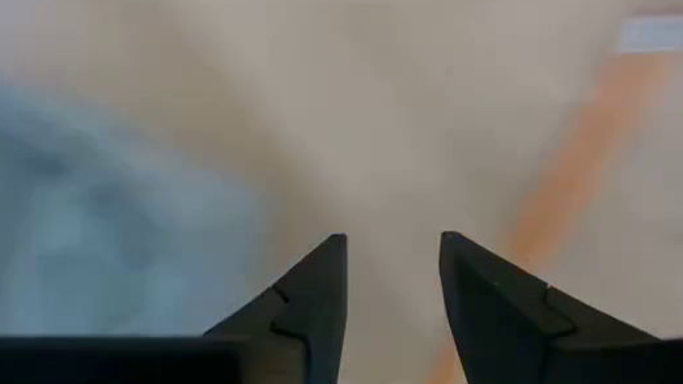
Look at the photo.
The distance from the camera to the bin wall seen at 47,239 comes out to 207 mm.
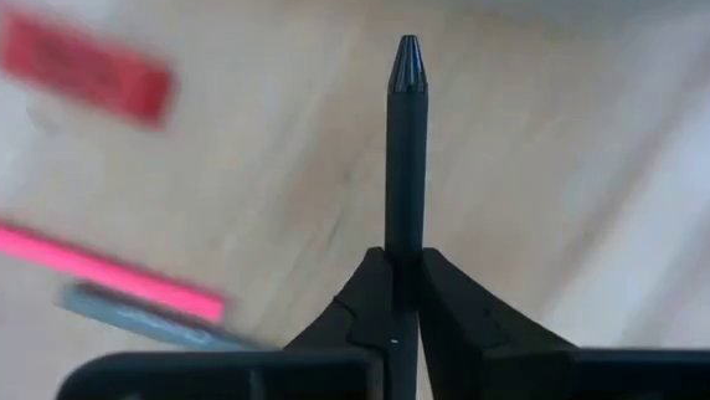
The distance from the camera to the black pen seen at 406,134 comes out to 91 mm.
